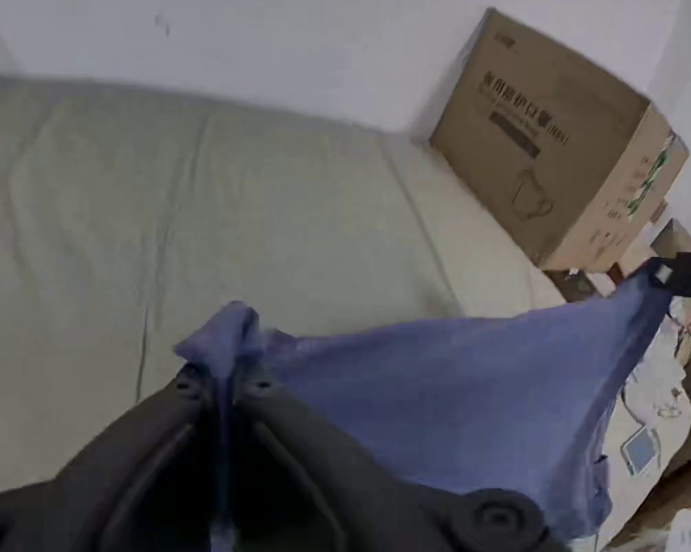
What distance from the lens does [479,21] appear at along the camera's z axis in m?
1.029

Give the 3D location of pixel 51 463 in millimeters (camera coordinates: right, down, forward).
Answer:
(-248, 192, 268)

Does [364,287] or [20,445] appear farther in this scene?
[364,287]

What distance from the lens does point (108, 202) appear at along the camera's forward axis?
1.649 feet

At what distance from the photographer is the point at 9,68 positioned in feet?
1.955

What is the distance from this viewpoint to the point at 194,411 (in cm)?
8.3

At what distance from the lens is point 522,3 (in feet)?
3.357

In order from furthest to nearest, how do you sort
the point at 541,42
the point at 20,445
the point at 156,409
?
the point at 541,42 → the point at 20,445 → the point at 156,409

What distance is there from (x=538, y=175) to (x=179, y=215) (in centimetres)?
89.3

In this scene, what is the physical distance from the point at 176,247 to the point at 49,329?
8.51 inches

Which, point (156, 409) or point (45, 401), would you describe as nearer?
point (156, 409)

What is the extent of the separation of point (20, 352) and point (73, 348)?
60 mm

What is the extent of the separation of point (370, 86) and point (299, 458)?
1.155 metres

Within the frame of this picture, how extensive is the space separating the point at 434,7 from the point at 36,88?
3.593 feet

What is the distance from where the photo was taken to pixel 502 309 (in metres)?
0.764

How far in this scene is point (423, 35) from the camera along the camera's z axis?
1002 mm

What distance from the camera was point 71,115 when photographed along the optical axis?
60.1cm

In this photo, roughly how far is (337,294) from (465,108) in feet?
2.942

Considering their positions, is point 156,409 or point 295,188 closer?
point 156,409

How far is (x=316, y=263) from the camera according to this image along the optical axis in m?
0.620

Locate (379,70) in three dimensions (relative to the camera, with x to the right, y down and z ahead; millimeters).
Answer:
(129, -580, 1037)

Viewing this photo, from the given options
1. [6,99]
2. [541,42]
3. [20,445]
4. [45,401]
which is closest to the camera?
[20,445]

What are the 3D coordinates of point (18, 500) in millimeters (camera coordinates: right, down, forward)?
(-51, 44, 45)
